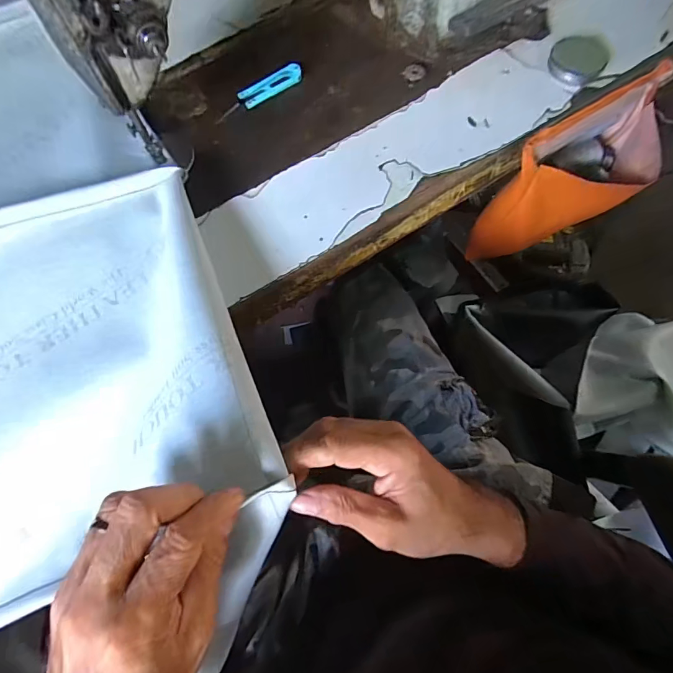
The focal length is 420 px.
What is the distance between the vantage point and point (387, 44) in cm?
44.9

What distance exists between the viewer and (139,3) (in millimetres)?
275

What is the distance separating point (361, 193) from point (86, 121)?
29.4 cm

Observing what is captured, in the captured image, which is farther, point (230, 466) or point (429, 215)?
point (429, 215)

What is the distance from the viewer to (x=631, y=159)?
0.483m

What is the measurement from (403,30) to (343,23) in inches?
2.82

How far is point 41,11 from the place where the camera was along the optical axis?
250 mm

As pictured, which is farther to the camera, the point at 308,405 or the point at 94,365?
the point at 308,405

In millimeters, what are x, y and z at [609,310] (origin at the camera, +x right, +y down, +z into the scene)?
(610, -59, 932)

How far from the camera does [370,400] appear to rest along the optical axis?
546mm

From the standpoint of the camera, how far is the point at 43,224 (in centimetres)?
35.8

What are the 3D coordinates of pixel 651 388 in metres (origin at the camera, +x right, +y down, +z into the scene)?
(0.562, 0.094, 0.745)

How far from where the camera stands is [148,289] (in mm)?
352

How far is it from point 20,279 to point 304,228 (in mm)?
241

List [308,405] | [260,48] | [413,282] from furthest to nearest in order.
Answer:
[308,405] → [413,282] → [260,48]

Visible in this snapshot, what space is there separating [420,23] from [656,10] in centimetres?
27.5

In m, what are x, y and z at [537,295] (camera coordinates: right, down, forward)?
(0.503, -0.102, 1.046)

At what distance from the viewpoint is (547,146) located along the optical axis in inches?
16.88

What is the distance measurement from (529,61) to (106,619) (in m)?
0.565

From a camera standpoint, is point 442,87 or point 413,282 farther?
point 413,282

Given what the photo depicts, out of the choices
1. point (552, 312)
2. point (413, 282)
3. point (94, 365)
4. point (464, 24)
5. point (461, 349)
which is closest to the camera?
point (94, 365)

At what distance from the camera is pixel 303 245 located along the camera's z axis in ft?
1.211

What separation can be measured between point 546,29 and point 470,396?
40.4cm
